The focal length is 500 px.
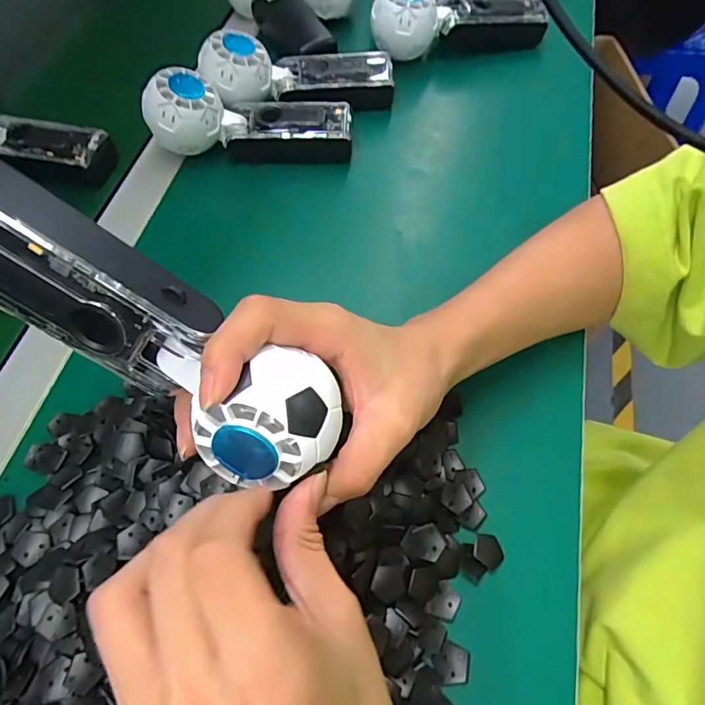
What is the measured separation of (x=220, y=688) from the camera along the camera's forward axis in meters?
0.138

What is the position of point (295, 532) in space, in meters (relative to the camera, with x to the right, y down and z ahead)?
(-0.022, 0.071, 0.196)

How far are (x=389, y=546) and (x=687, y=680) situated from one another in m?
0.216

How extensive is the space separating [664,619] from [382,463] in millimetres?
262

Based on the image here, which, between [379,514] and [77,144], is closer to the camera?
[379,514]

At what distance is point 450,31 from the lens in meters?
0.484

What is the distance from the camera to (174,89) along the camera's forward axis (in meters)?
0.391

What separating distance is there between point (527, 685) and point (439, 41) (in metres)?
0.542

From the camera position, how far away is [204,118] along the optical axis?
0.399 meters

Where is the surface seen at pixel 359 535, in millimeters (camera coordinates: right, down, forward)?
(4, 101, 275)

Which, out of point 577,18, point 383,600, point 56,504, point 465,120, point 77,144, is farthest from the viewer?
point 577,18

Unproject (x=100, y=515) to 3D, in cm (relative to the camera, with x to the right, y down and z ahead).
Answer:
(-14.5, 9.4, 28.7)

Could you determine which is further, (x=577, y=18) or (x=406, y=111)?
(x=577, y=18)

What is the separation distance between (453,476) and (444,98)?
36.7 cm

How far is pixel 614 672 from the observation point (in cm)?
34.9

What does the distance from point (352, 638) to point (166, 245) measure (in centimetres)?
35.3

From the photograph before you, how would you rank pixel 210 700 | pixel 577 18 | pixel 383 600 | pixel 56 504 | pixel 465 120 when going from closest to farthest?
pixel 210 700, pixel 383 600, pixel 56 504, pixel 465 120, pixel 577 18

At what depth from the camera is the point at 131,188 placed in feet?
1.410

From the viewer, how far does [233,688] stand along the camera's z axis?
0.449 ft

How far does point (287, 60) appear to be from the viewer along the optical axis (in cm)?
45.0

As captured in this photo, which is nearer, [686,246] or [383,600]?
[383,600]

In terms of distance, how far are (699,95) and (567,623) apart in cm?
133.4

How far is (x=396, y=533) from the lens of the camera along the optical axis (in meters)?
0.277
